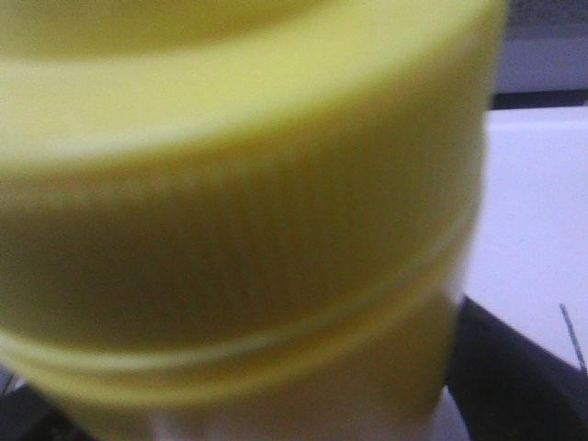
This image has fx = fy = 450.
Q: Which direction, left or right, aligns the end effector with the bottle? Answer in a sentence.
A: The bottle lies to the gripper's left.
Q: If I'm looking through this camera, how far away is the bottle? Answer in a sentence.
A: The distance between the lens and the bottle is 19 cm.
